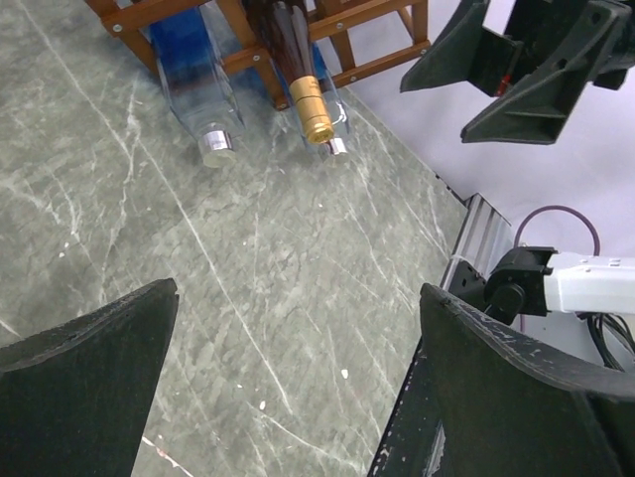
**Is the brown bottle at pixel <290, 45> further left than the gripper is? Yes or no?**
yes

**What is the separation between the fingertips and the gold cap at pixel <305, 89>?**
roughly 13 inches

**How far forward along the gripper's axis does the brown bottle at pixel <290, 45> sit relative to the gripper's fingertips?**
roughly 14 inches

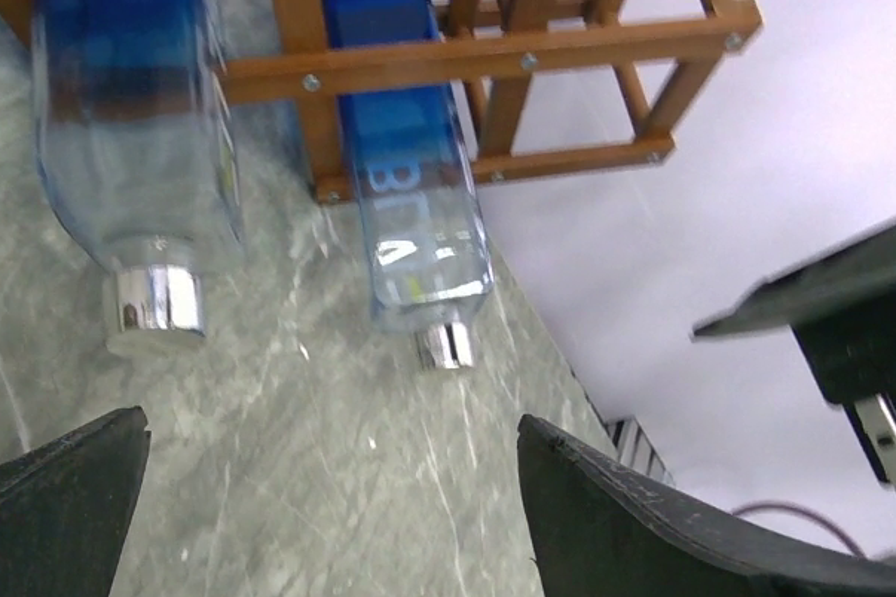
**Is the rack at pixel <317, 73> further left than the gripper is? Yes or no?**
yes

**What is the separation between the fingertips and the blue bottle at pixel <132, 116>?**
roughly 5 inches

**How far forward along the gripper's axis does the rack at pixel <317, 73> sit relative to the gripper's fingertips?**
roughly 8 inches

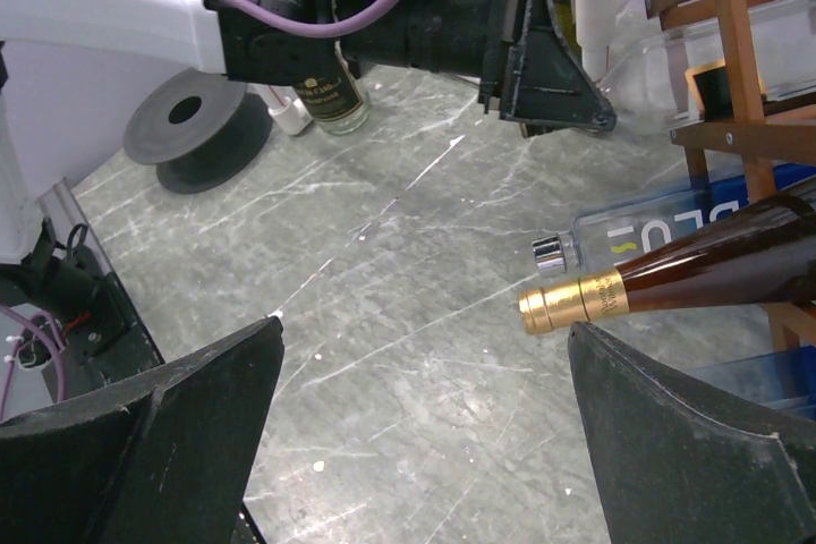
**Is the brown bottle at pixel <774, 254> further left than the gripper is? Yes or no?**
no

**What is the separation between the fingertips and the brown wine rack at pixel <815, 129>?**
roughly 8 inches

**How far forward along the gripper's axis does the brown bottle at pixel <774, 254> sit relative to the gripper's fingertips?**
roughly 4 inches

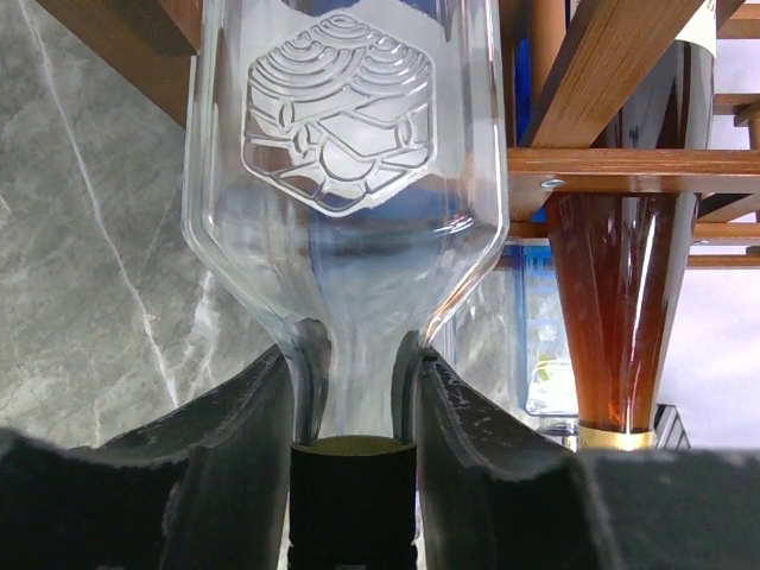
**Is the racked wine bottle at pixel <619, 232> further left than the gripper is? Yes or no?**
no

**What is the separation between the fingertips and the brown wine rack at pixel <591, 59>?**
roughly 4 inches

**How far forward along the gripper's axis does the racked wine bottle at pixel <619, 232> sit relative to the gripper's fingertips?**
roughly 3 inches

